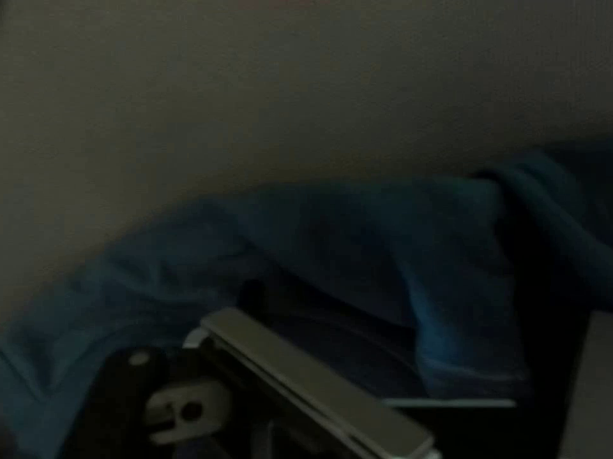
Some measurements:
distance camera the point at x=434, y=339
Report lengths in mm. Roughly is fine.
151
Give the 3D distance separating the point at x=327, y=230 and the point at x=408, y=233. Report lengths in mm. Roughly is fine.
28
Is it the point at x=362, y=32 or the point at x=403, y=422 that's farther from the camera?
point at x=362, y=32
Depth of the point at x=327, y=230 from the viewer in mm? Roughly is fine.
164
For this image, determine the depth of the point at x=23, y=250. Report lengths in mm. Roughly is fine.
173
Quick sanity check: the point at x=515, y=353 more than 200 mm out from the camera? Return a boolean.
false
